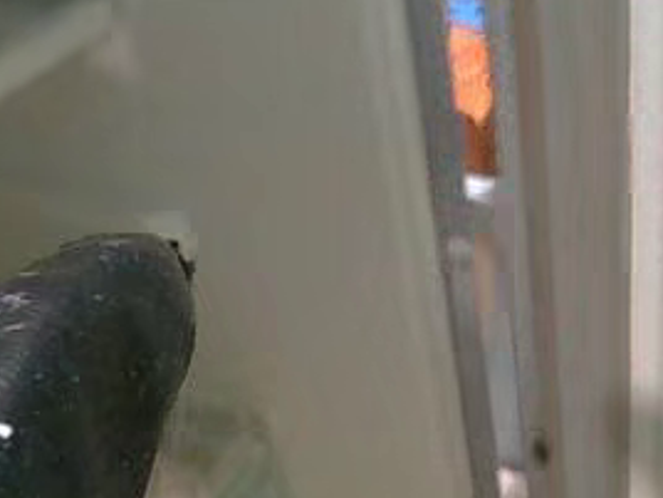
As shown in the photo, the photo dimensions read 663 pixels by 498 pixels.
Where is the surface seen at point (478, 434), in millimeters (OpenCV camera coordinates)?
(47, 59, 317)

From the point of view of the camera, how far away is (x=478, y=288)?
281mm

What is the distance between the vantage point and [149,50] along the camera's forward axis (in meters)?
0.27

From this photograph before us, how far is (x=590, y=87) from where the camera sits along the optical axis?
0.22 metres

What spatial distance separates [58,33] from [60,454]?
224 mm

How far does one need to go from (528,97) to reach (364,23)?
0.04 m

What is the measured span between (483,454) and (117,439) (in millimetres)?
252

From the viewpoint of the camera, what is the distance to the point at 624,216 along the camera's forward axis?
0.793 feet

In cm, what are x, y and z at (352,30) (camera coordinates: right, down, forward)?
(0.5, -5.2, 24.3)

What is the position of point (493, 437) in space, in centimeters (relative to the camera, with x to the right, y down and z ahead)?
(5.1, 5.9, 31.5)

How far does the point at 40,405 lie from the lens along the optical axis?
0.07 m

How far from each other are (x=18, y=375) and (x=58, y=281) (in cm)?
1.6

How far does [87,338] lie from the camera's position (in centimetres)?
8.0

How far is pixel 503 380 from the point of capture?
0.30 meters

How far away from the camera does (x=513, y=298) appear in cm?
27.6

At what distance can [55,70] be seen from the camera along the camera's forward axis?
292 mm
